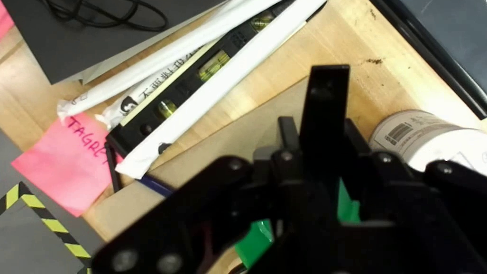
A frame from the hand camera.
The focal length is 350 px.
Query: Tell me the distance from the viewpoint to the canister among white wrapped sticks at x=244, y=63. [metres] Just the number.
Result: 0.275
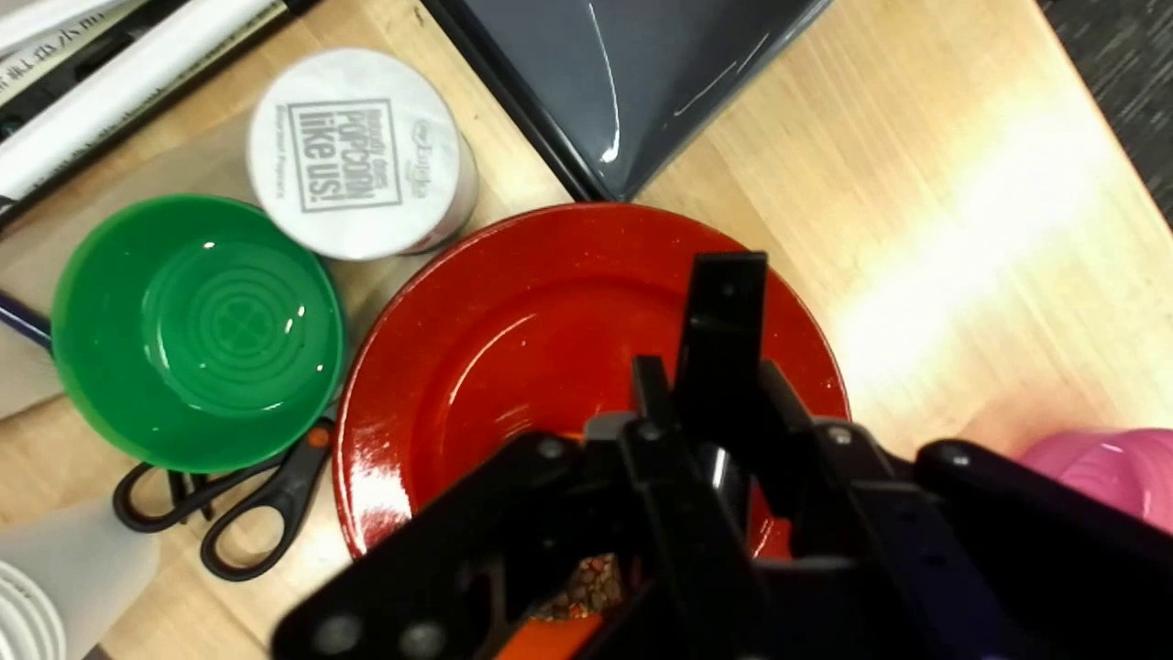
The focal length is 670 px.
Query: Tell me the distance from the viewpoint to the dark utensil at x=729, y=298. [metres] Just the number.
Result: 0.156
